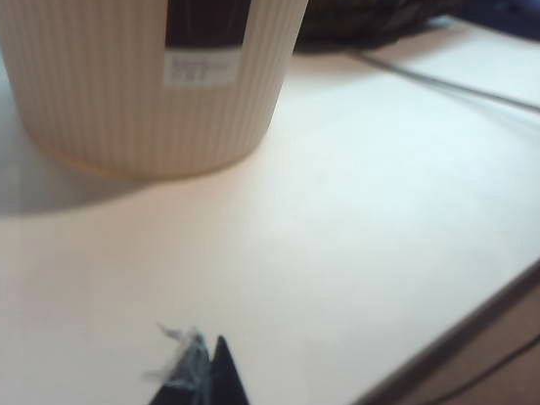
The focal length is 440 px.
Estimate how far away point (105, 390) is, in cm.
18.9
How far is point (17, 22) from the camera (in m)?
0.23
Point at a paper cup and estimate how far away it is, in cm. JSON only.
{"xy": [148, 49], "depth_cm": 22.6}
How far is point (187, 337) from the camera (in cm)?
21.4
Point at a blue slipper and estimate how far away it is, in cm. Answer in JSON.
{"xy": [504, 4], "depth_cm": 65.3}
